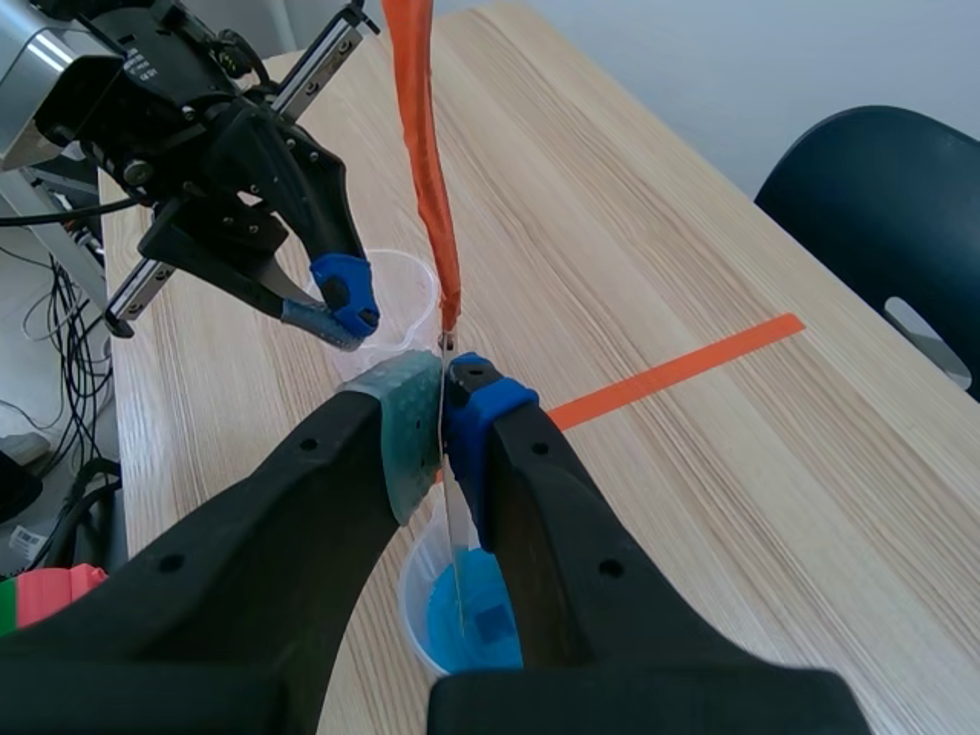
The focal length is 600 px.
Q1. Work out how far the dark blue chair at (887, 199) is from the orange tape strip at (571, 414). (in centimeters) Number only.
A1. 37.4

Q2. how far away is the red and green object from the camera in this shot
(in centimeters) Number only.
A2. 34.3

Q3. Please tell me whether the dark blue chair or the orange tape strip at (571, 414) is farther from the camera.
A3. dark blue chair

